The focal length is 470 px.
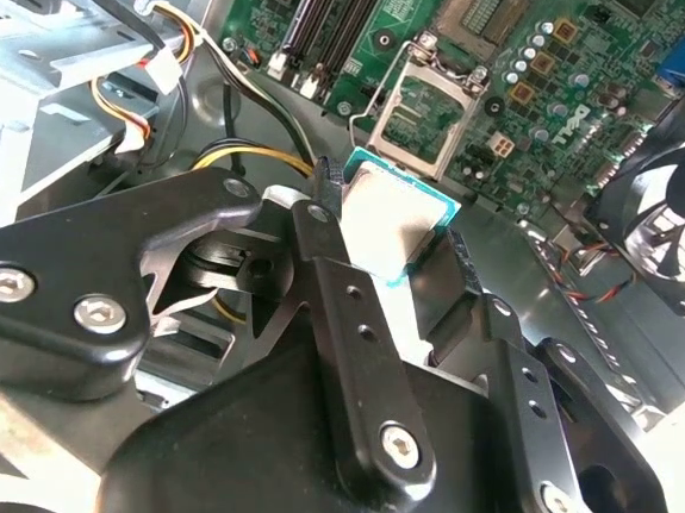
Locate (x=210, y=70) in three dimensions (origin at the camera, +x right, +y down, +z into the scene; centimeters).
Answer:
(-7.8, -11.0, 27.7)

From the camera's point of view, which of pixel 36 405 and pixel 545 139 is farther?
pixel 545 139

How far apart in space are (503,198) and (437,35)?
10.9 cm

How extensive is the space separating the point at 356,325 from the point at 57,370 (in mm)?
45

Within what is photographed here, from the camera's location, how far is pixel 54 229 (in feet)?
0.250

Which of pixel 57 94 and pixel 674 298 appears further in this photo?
pixel 57 94

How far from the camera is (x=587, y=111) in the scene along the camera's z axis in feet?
0.890

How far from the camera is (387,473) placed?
2.38 inches

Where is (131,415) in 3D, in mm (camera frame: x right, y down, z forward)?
(-30, 23, 67)

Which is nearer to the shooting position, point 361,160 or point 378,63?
point 361,160

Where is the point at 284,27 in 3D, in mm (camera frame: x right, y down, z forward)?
(-32, -124, 253)

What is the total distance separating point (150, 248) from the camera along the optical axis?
83 millimetres

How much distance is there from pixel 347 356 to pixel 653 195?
21.6 centimetres

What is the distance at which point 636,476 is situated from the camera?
9.2 centimetres

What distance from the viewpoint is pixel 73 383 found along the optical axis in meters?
0.064

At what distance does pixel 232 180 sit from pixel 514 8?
8.31 inches

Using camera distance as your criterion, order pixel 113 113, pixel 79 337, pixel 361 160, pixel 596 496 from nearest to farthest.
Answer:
1. pixel 79 337
2. pixel 596 496
3. pixel 361 160
4. pixel 113 113

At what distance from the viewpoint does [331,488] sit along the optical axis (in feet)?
0.205

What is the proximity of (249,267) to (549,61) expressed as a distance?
0.741 feet

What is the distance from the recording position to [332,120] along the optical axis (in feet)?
0.946

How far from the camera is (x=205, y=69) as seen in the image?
0.276 metres

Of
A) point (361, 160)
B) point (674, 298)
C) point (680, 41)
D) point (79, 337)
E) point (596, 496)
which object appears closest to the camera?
point (79, 337)

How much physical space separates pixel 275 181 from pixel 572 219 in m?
0.185
